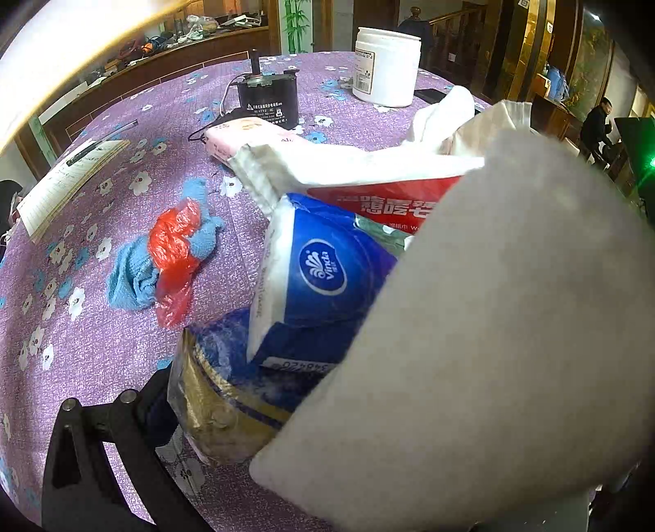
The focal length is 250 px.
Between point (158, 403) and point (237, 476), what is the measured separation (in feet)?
0.162

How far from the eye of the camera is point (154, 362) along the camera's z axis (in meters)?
0.104

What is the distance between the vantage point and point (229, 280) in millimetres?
131

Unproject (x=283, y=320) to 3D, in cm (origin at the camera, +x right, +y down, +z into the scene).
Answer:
(-0.8, 1.3, 6.3)

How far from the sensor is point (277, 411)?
0.065 meters

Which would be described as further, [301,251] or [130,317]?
[130,317]

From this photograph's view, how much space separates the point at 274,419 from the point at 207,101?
0.400 metres

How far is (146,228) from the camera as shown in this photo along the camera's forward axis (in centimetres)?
15.4

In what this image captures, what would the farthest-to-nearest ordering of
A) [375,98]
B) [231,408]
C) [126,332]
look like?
1. [375,98]
2. [126,332]
3. [231,408]

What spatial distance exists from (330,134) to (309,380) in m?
0.219

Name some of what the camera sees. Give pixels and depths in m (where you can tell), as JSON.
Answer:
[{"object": "pale soft sheet", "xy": [511, 348]}, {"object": "blue Vinda tissue pack", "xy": [323, 278], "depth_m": 0.072}]

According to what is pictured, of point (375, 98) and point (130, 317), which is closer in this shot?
point (130, 317)

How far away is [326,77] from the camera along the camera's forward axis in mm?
351

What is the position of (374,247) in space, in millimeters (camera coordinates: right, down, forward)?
(21, -7, 87)

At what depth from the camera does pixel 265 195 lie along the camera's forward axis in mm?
96

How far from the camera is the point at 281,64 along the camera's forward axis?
0.419 meters

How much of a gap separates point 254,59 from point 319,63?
35.9 cm

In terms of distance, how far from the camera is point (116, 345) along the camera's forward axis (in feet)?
0.354
